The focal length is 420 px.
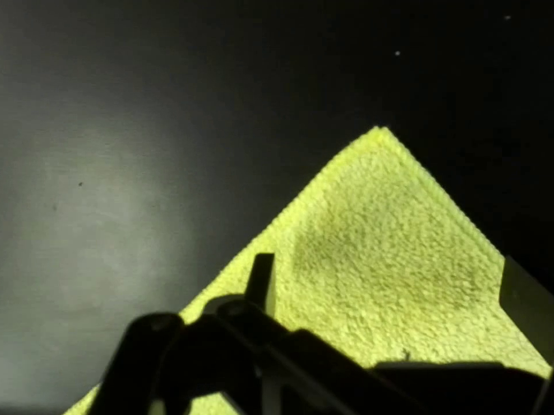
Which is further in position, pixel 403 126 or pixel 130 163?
pixel 130 163

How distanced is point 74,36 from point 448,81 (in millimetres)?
147

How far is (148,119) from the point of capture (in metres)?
0.178

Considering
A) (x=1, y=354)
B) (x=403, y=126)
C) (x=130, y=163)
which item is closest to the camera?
(x=403, y=126)

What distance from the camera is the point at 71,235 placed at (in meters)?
0.197

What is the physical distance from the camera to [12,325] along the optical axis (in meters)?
0.215

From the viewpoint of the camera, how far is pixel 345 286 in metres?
0.176

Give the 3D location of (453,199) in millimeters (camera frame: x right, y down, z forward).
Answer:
(70, -3, 163)

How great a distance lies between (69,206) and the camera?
0.636 ft

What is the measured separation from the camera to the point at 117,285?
0.199m

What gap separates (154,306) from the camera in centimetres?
19.8

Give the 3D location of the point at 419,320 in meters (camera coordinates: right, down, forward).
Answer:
(0.060, 0.047, 0.173)

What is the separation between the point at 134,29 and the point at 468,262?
0.161m

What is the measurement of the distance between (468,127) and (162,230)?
0.435ft

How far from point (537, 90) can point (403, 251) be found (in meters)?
0.078

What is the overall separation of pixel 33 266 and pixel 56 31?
0.342 ft

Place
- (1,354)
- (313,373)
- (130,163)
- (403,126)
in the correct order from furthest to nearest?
(1,354) > (130,163) > (403,126) > (313,373)

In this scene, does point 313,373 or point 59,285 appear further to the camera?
point 59,285

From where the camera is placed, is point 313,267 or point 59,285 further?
point 59,285

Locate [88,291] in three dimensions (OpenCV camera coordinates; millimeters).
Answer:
(-87, 39, 203)

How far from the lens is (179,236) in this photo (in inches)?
7.40

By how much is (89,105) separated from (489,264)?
0.575 feet

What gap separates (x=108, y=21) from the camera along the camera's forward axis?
6.75 inches
